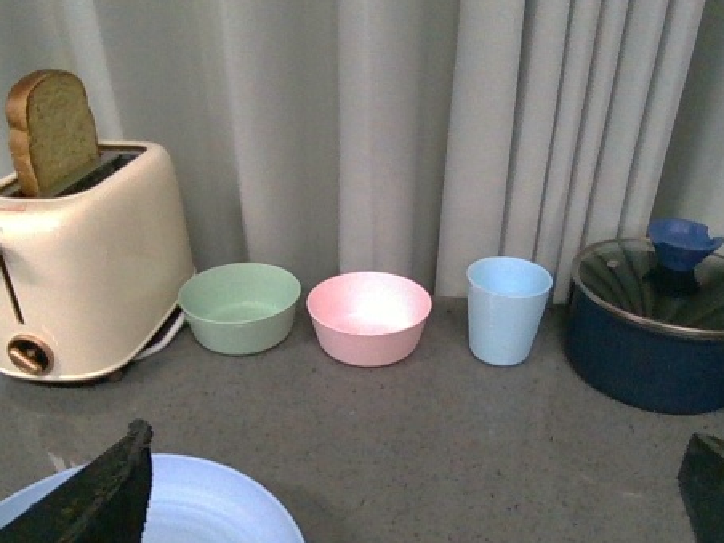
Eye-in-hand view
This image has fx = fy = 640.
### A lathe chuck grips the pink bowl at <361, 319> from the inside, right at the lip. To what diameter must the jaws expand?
Around 10.8 cm.

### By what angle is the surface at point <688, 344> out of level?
Around 89 deg.

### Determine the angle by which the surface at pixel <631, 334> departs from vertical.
Around 1 deg.

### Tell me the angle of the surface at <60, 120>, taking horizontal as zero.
Around 88 deg.

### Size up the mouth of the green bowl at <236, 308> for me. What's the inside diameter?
Around 11.1 cm.

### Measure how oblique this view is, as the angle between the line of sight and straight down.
Around 63 deg.

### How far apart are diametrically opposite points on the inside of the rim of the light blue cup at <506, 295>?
Around 7.0 cm.

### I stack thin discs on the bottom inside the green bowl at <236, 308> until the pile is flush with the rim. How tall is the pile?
Around 3.8 cm.

